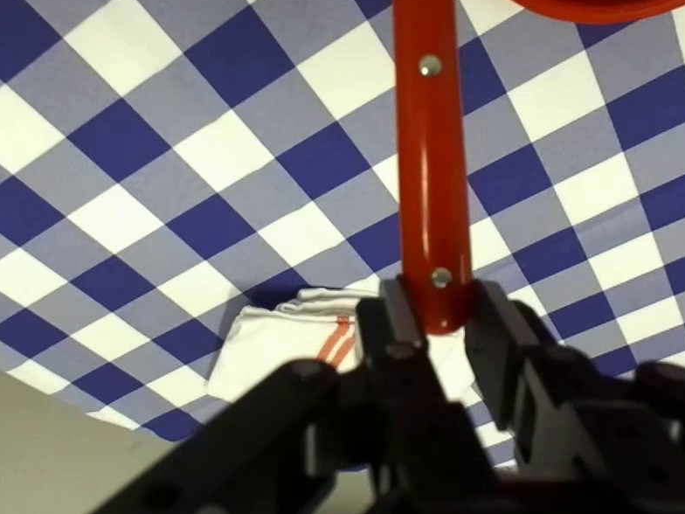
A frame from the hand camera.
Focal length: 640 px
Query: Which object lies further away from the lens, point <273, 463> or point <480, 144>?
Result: Point <480, 144>.
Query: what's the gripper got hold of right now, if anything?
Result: a glossy red handle
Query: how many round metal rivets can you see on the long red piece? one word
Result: Two
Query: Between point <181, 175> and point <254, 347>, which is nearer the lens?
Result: Point <181, 175>.
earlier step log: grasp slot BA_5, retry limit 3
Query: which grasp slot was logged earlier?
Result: BA_5
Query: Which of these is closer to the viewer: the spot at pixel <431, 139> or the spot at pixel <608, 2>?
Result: The spot at pixel <431, 139>.
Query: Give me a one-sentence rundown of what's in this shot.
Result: A black gripper is at a glossy red handle with metal rivets, above a checkered cloth with a folded white striped fabric on it.
